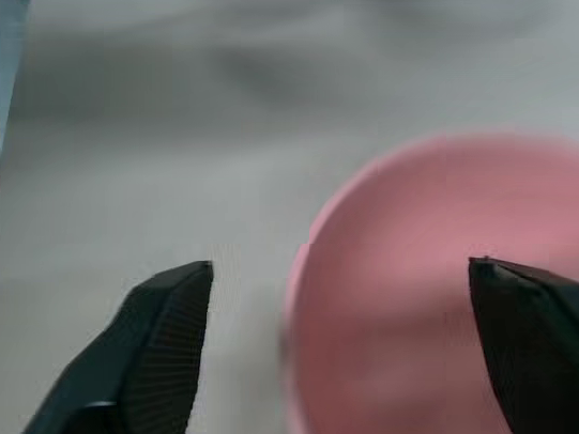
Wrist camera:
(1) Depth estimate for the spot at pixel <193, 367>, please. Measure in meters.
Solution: about 0.09 meters
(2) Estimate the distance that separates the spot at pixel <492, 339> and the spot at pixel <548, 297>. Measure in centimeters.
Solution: about 2 centimeters
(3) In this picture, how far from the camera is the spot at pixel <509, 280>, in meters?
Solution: about 0.08 meters
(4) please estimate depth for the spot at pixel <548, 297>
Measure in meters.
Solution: about 0.07 meters
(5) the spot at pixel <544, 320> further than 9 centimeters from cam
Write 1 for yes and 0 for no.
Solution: 0
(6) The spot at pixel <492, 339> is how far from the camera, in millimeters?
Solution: about 88 millimeters
